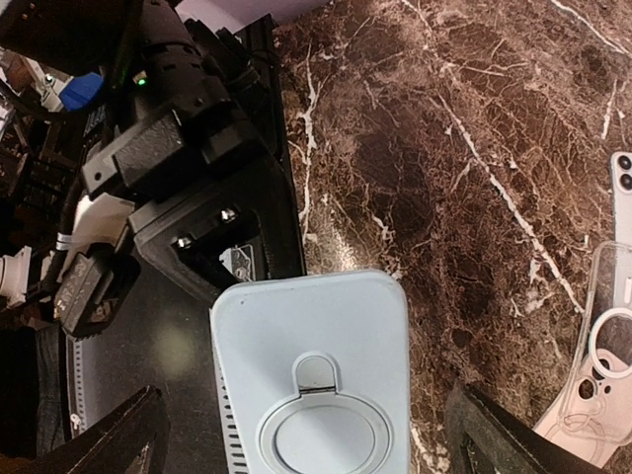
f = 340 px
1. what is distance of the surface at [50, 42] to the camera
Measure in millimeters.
91 millimeters.
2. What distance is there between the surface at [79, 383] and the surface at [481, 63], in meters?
0.765 meters.
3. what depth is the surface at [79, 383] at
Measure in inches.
18.6 inches.
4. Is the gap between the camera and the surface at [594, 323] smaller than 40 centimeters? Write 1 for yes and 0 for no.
1
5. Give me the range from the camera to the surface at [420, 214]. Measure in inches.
11.5 inches.
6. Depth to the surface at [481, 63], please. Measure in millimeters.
298 millimeters.
